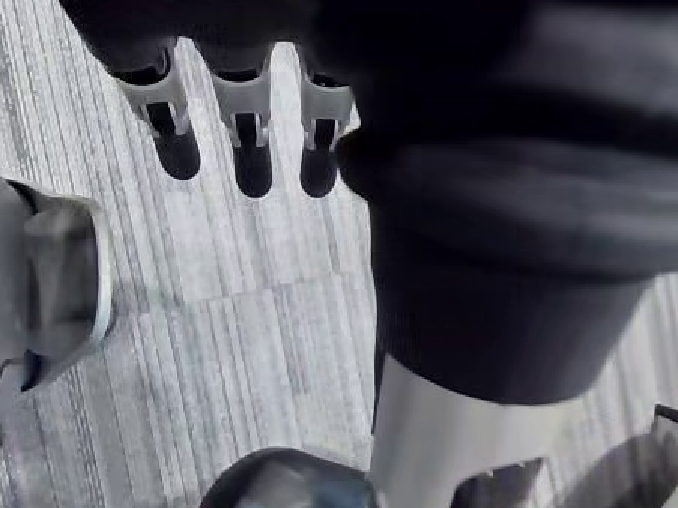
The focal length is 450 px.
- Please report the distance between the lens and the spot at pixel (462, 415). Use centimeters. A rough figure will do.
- 7 centimeters.
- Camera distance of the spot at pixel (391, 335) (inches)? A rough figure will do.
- 3 inches.
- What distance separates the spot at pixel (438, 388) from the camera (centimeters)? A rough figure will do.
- 7 centimeters.
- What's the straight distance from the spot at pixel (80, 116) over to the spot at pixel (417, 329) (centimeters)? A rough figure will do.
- 37 centimeters.
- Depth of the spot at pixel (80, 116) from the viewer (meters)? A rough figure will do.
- 0.35 meters.
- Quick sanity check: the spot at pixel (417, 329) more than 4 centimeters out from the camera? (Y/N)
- Y.
